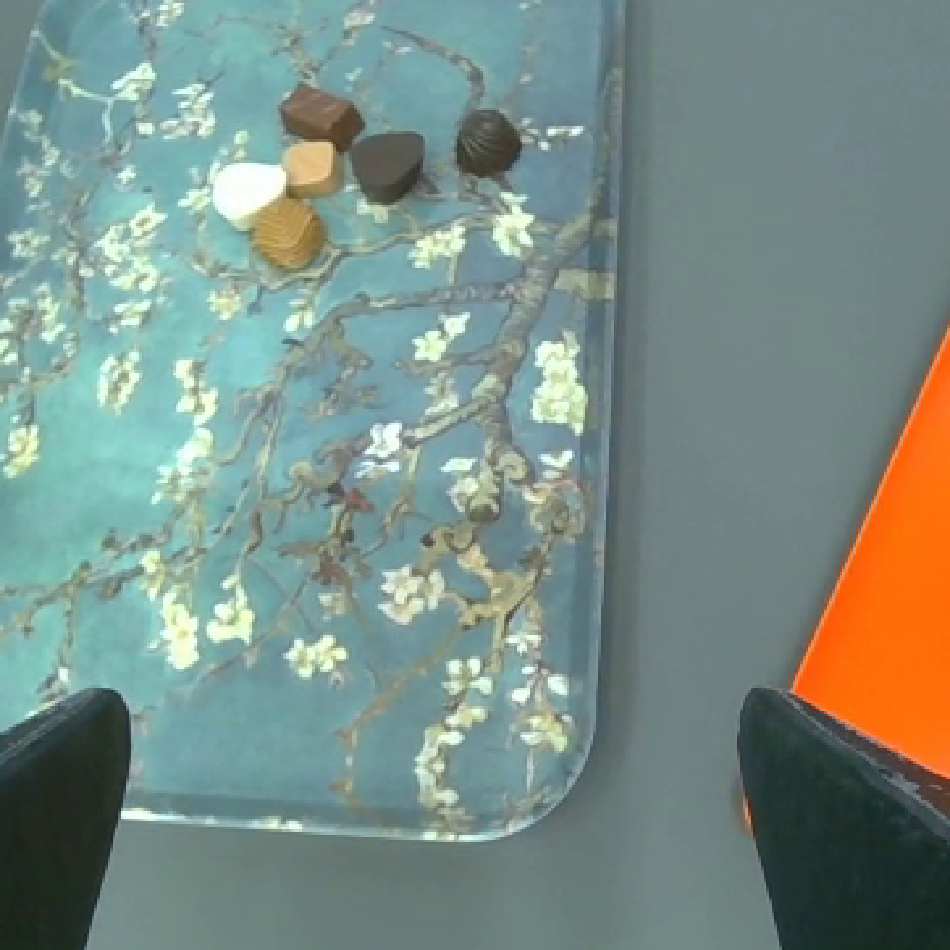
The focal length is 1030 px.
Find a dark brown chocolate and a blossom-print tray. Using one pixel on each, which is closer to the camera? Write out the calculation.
Dark brown chocolate: pixel (318, 116), depth ≈ 47.3 cm
Blossom-print tray: pixel (279, 507), depth ≈ 42.6 cm
Depths: 42.6 < 47.3
Answer: blossom-print tray
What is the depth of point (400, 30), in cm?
50.2
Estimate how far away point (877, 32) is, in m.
0.448
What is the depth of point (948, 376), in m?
0.391
